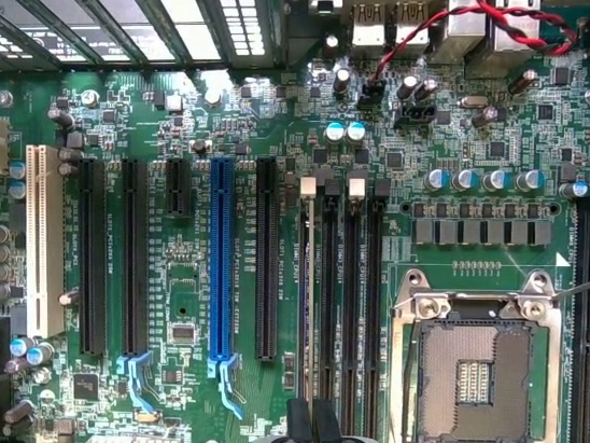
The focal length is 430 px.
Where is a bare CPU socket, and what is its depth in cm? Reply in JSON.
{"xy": [472, 368], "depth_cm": 19.3}
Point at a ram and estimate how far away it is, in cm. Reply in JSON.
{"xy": [307, 303], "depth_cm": 19.5}
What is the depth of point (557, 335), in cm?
19.1
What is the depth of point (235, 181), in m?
0.196
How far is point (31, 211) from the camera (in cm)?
18.6
